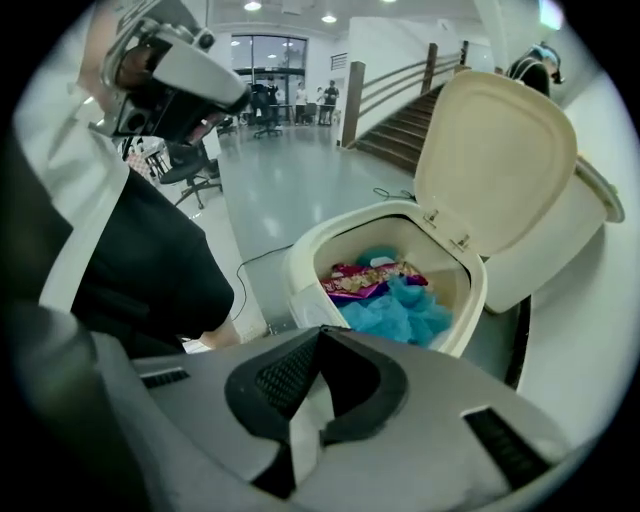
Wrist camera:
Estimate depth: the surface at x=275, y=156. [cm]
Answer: About 170.5 cm.
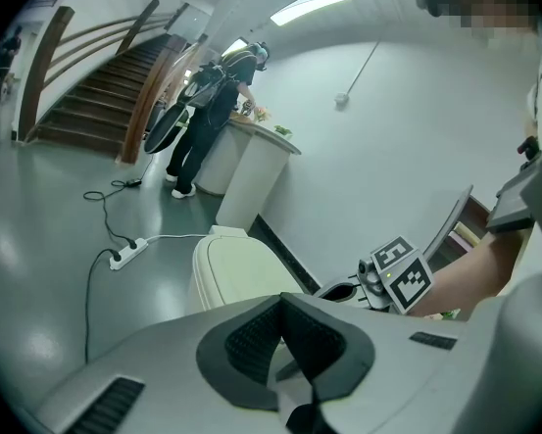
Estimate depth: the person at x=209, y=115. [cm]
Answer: About 95.9 cm.
